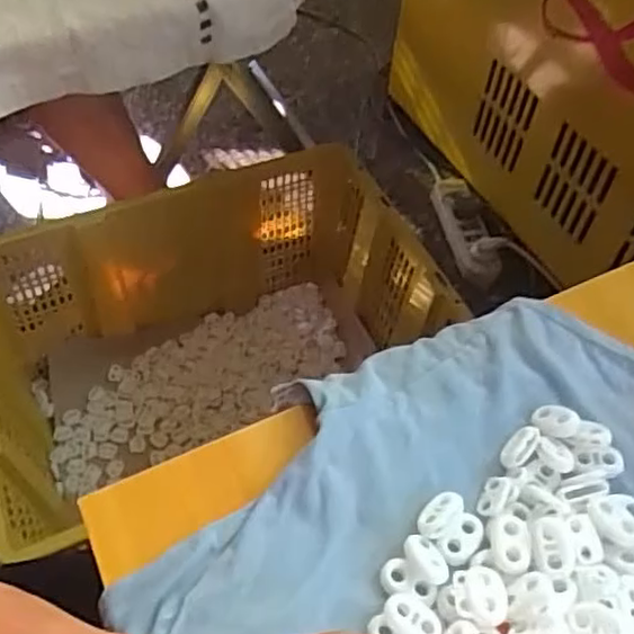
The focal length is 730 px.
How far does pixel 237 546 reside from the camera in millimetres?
300

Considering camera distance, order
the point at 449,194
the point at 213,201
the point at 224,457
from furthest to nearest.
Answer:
the point at 449,194, the point at 213,201, the point at 224,457

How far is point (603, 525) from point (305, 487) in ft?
0.395

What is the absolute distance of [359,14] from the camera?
134.6cm

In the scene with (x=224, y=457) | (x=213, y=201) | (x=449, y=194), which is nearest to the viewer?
(x=224, y=457)

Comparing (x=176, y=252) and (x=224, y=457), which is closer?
(x=224, y=457)

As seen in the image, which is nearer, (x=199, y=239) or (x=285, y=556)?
(x=285, y=556)

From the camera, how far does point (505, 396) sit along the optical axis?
13.52 inches

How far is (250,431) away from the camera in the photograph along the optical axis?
33.3 cm

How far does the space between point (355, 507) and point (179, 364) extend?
2.176 ft

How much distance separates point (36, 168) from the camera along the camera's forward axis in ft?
3.736

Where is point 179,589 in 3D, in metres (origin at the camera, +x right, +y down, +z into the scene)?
(-0.054, 0.105, 0.289)

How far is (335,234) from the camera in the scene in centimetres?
96.8

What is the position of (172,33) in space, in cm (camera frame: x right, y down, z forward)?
(-12.5, -24.6, 61.3)

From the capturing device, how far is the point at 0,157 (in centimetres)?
114.5

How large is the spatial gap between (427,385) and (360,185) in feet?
2.006

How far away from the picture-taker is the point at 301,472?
1.019 ft

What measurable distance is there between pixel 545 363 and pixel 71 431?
0.673 m

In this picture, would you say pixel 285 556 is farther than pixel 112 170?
No

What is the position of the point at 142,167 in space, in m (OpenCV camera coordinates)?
(-0.222, -0.191, 0.912)

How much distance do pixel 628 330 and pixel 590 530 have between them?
0.128 m

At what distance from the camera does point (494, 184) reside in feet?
3.547

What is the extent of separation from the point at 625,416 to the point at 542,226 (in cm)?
74.8
